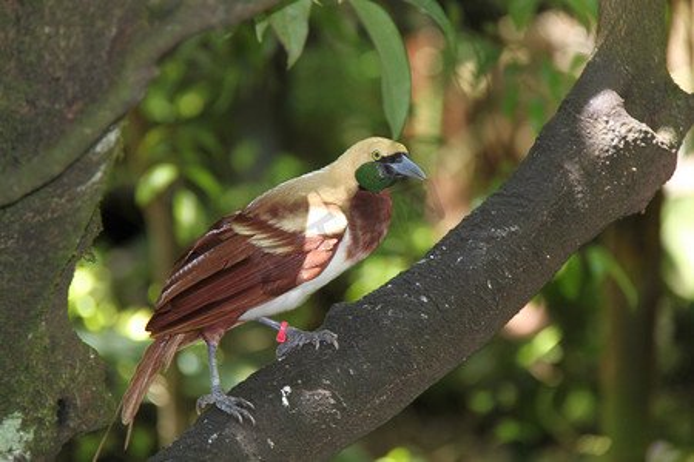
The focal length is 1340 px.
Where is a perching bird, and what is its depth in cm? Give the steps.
Pixel: (272, 261)
Opposite edges: (121, 402), (404, 147)
Size in pixels = √((404 - 121)² + (402 - 147)²) = 381 px
Real size ≈ 33.0 cm
Distance = focal length · real size / size in pixels = 1340 · 33.0 / 381 = 116.1 cm
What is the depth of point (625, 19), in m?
1.253
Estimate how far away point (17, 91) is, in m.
0.953
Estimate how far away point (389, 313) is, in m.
1.161
